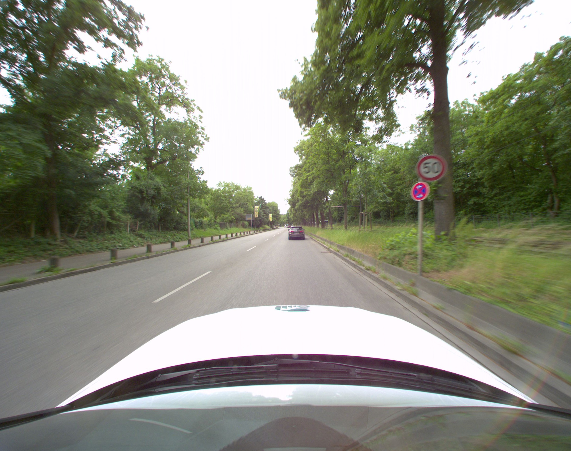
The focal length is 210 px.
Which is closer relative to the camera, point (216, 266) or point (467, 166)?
point (216, 266)

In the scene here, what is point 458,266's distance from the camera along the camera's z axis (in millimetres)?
4359

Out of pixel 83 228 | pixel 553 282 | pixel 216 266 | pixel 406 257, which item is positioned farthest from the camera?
pixel 83 228

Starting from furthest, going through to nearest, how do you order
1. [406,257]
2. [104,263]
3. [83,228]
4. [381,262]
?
[83,228] > [104,263] > [381,262] > [406,257]

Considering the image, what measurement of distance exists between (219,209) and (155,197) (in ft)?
96.9

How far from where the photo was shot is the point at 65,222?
42.3ft

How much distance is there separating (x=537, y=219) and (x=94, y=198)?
3098cm

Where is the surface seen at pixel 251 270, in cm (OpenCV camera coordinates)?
(-128, 155, 729)

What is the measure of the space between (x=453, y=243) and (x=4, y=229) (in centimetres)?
1908

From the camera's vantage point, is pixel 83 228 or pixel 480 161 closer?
pixel 83 228

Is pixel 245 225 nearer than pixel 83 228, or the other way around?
pixel 83 228

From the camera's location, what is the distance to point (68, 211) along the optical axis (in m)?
13.2

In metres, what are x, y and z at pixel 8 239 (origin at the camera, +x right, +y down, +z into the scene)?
(-13.87, 0.72, 10.53)

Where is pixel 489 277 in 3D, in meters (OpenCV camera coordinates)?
(3.66, 0.96, 3.91)

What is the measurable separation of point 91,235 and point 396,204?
129 ft

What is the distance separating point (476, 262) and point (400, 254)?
2165 millimetres

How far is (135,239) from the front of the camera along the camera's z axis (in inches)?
691

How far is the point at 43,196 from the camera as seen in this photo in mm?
11253

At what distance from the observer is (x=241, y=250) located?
44.3 ft

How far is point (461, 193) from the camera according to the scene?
72.5 ft

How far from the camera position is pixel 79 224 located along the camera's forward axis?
13513 millimetres

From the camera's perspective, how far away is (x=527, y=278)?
11.9ft

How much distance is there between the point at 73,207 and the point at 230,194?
55.2 m
